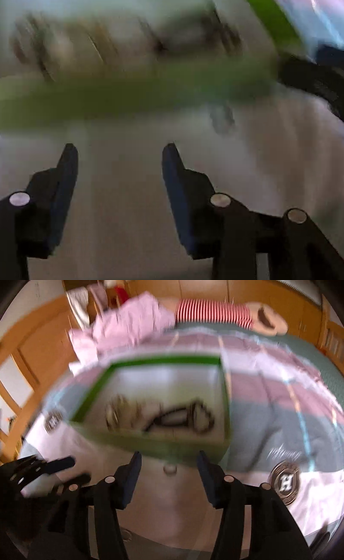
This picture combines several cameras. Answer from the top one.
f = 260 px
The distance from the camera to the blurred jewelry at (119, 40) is 24.5 centimeters.
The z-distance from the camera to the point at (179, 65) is 16.8 centimeters.
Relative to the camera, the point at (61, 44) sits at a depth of 18.5 centimeters.
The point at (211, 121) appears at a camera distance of 24.1 centimeters.
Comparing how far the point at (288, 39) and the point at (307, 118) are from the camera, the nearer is the point at (288, 39).
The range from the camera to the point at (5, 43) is 20.8 centimeters.
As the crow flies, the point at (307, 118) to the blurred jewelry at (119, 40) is 22.5 centimeters.
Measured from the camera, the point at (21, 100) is 14.6 centimeters away.
